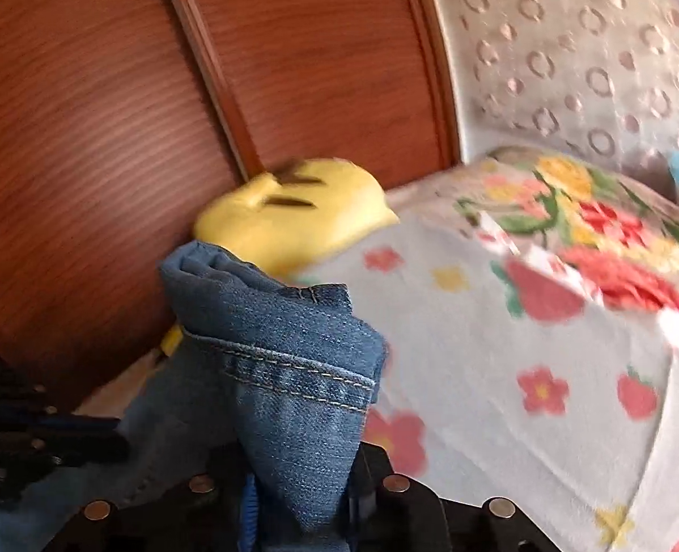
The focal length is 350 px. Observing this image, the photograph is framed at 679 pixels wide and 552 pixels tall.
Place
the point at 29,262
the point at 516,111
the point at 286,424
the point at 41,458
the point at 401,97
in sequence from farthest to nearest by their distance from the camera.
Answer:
the point at 516,111 > the point at 401,97 > the point at 29,262 > the point at 41,458 > the point at 286,424

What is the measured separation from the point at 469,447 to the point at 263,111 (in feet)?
2.422

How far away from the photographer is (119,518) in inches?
2.21

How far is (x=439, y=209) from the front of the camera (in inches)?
32.08

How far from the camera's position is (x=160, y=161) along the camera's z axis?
0.625 meters

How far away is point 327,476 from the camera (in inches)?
3.19

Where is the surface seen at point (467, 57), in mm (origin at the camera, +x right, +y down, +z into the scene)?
(758, -1277, 1665)

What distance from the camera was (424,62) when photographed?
94.9 centimetres

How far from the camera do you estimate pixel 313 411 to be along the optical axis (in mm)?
83

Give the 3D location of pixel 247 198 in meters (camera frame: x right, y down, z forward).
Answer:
(-0.161, -0.143, 0.618)

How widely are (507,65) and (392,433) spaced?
2023 mm

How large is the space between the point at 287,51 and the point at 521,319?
2.421ft

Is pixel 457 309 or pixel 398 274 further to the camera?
pixel 398 274

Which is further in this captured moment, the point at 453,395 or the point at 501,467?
the point at 453,395

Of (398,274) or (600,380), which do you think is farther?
(398,274)

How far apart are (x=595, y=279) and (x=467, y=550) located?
2.454 feet

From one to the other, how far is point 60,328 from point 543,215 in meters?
1.160

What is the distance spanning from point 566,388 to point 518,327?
2.45 inches

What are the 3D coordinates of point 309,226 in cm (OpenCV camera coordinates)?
(-5.0, -8.4, 60.0)

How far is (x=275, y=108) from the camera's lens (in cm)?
72.4

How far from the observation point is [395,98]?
0.932 meters

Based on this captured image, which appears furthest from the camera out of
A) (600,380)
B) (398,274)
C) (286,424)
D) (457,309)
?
(398,274)

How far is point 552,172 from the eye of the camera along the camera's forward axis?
3.112 feet
